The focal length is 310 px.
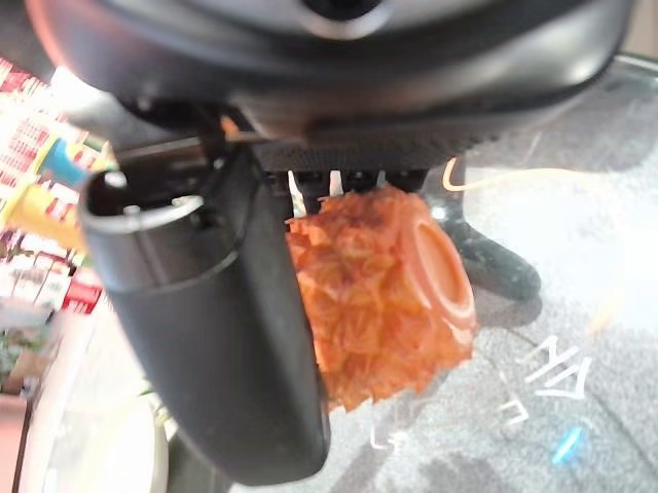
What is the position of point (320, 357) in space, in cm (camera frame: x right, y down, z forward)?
(-0.2, 2.9, 8.8)

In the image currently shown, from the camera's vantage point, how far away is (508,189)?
19.5 centimetres

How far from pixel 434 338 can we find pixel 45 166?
510 millimetres

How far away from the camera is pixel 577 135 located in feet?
0.595

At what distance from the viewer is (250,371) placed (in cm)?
6.1

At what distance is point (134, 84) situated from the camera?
1.77 inches

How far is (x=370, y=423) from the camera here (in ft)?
0.610

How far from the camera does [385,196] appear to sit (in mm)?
106

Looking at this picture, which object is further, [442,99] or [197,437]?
[197,437]

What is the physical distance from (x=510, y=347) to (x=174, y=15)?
17.6 cm

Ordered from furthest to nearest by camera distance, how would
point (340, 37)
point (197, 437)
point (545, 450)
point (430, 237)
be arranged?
point (545, 450)
point (430, 237)
point (197, 437)
point (340, 37)

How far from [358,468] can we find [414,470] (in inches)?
1.43

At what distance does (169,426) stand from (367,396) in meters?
0.318

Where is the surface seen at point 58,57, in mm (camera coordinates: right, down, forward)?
(-39, -28, 44)

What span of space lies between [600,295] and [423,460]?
116mm

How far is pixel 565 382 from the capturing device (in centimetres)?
13.4

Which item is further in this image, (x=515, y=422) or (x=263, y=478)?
(x=515, y=422)

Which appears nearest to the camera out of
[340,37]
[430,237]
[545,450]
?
[340,37]

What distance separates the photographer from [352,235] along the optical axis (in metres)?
0.096

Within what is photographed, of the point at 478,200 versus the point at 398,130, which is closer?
the point at 398,130

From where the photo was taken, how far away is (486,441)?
5.65 inches

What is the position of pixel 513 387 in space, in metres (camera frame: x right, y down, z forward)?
(0.087, 0.062, 0.146)

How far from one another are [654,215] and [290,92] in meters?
0.181
